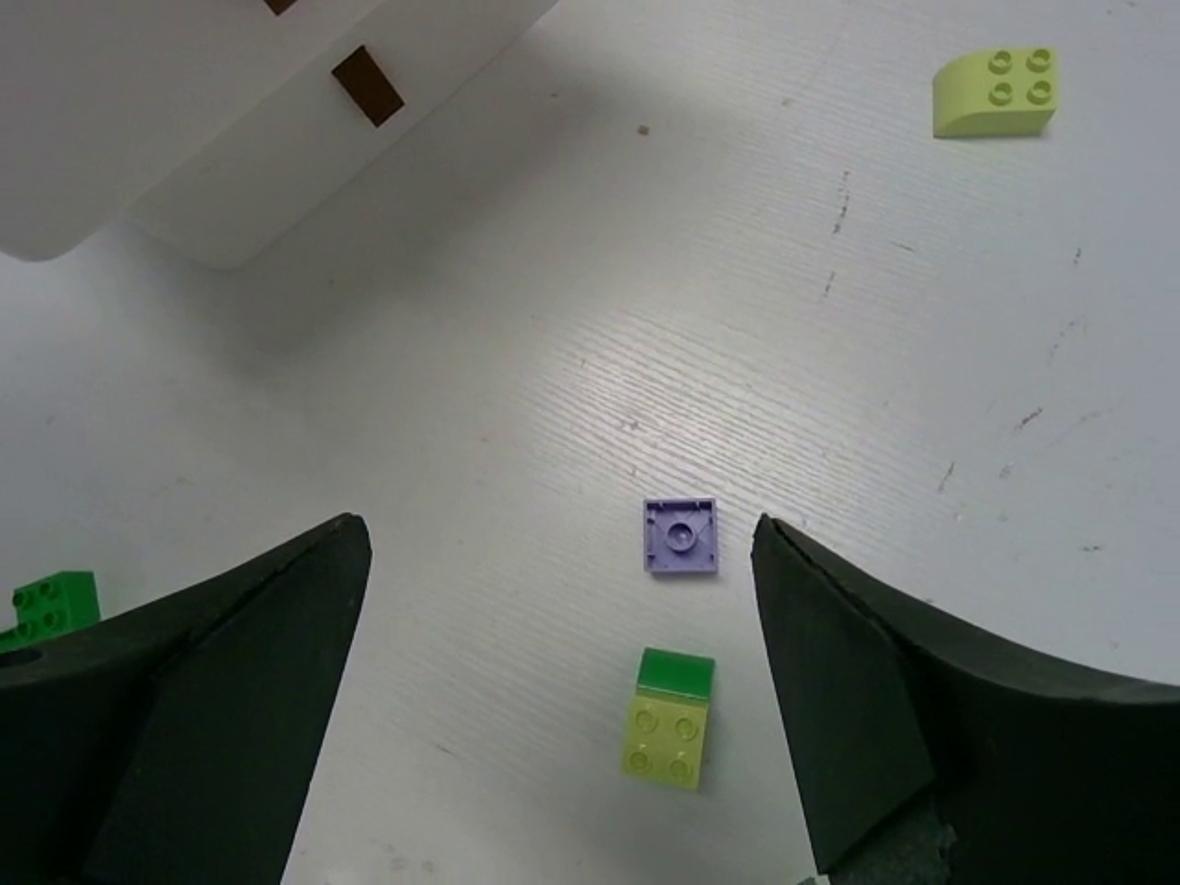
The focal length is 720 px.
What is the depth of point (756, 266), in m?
0.353
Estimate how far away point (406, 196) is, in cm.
39.8
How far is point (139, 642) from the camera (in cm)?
8.1
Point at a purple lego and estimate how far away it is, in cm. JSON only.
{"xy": [677, 526], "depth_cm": 32.3}
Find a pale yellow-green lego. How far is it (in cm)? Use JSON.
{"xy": [992, 91], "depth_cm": 32.5}
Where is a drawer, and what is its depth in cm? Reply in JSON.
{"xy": [271, 166], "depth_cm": 36.9}
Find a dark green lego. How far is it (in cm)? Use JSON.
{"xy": [666, 672], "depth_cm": 31.6}
